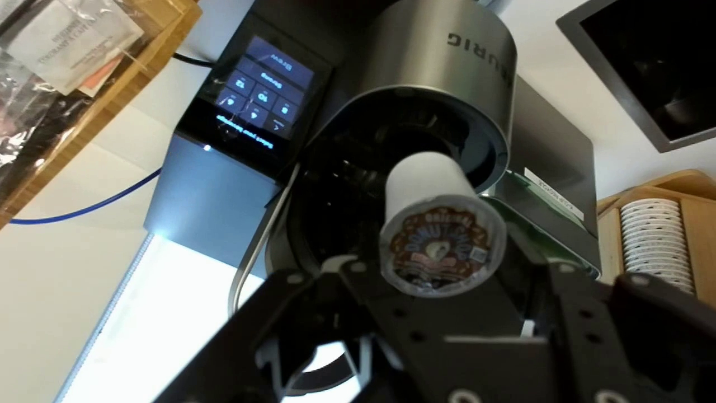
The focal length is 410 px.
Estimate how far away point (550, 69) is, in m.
0.54
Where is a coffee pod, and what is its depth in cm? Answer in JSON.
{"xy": [443, 233], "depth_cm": 14.5}
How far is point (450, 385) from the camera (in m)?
0.07
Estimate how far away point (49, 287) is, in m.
0.72
